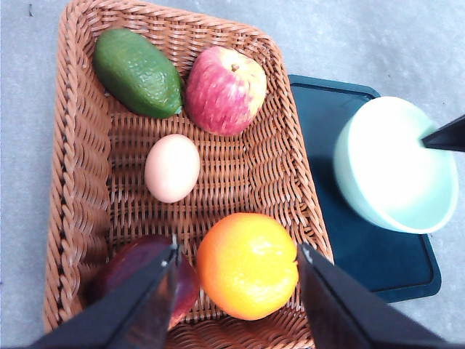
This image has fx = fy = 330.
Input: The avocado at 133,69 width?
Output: 55 mm
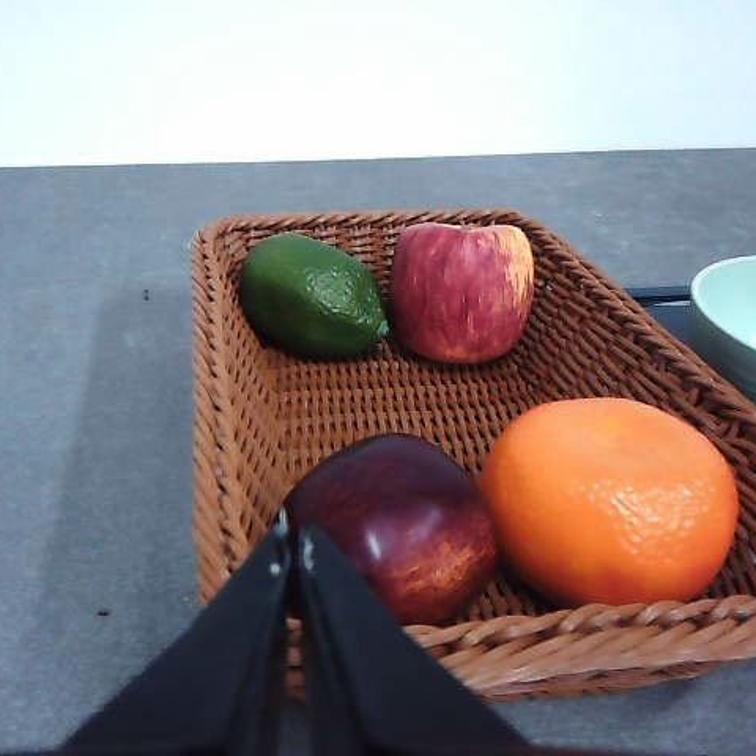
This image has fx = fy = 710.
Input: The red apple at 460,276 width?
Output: 66 mm
